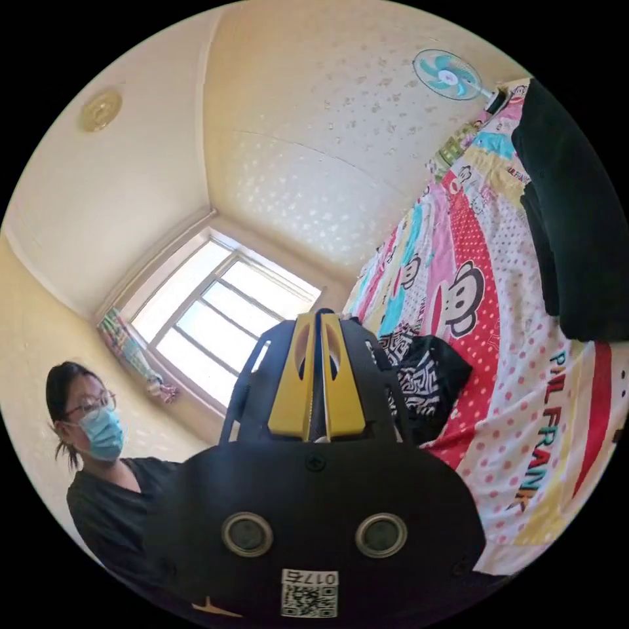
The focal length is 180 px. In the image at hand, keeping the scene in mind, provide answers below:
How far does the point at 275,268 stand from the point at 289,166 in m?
1.518

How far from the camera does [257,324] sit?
8.387ft

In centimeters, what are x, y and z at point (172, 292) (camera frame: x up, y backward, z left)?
(44.9, -245.8, 225.7)

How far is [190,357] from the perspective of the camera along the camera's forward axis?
7.080 ft

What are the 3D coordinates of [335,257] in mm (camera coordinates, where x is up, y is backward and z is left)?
(918, -2574, -336)

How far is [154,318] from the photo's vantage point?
2208 millimetres

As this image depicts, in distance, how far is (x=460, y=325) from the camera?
328 millimetres

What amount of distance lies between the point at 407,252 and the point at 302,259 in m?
2.110

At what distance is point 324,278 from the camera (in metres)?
2.794

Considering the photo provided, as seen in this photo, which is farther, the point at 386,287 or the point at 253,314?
the point at 253,314

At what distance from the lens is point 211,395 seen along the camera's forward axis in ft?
6.696

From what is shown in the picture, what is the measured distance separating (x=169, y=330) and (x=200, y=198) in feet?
7.418

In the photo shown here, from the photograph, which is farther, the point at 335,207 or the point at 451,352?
the point at 335,207

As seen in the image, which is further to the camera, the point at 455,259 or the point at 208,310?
the point at 208,310

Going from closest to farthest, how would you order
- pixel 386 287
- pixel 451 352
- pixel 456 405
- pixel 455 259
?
pixel 456 405 < pixel 451 352 < pixel 455 259 < pixel 386 287

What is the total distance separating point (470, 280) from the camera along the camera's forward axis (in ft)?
1.169

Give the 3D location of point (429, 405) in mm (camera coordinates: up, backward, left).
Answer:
(-156, -277, -216)

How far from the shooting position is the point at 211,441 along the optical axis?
1.735 meters

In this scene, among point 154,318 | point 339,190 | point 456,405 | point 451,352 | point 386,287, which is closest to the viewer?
point 456,405

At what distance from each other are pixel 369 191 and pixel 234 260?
2331 mm

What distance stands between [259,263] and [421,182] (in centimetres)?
249.1

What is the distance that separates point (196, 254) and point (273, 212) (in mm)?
1621

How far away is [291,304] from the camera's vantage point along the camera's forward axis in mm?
2781
